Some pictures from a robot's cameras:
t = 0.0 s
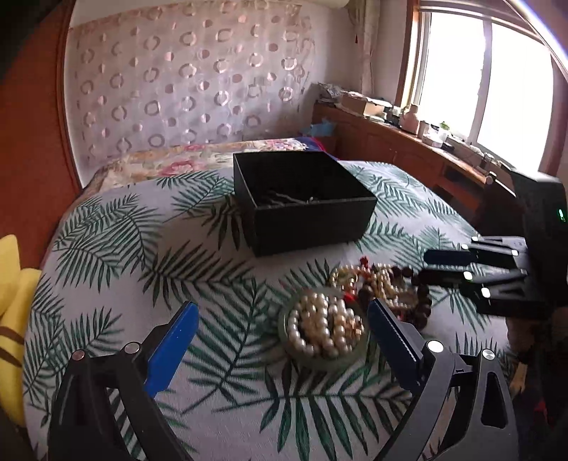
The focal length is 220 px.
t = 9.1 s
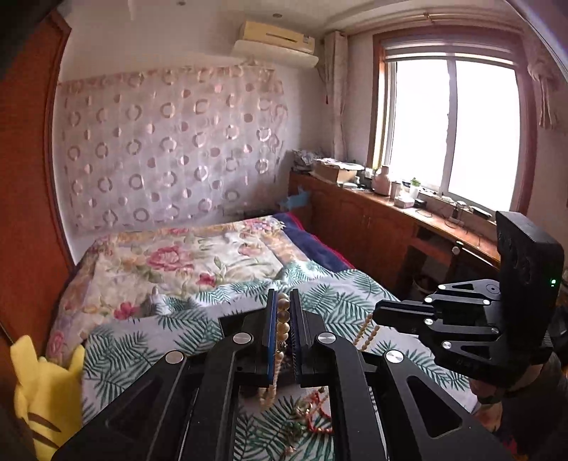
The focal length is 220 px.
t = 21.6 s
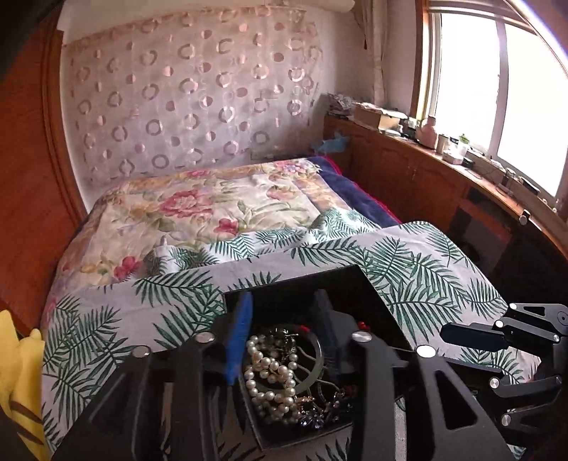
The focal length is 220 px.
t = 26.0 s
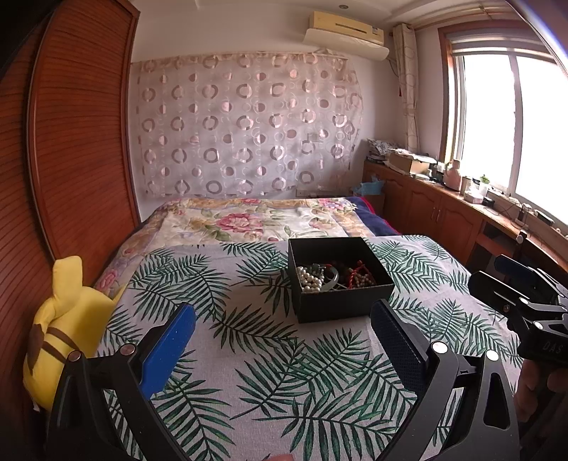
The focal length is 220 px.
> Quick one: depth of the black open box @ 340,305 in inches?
10
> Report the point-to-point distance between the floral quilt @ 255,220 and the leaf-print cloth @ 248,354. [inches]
42
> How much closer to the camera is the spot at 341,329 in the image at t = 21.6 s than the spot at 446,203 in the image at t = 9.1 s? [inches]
46
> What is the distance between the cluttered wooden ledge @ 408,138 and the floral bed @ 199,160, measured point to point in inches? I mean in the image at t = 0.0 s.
52
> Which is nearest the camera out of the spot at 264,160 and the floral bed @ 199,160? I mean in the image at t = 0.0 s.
spot at 264,160
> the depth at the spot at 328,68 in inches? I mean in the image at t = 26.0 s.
64
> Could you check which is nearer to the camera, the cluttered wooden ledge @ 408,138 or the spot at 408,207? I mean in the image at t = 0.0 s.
spot at 408,207
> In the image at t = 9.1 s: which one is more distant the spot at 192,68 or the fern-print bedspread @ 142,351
spot at 192,68
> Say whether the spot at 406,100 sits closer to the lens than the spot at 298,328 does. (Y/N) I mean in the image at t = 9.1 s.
N
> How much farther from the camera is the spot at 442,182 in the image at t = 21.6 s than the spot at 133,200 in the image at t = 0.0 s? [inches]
29
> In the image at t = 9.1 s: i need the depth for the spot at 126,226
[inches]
67
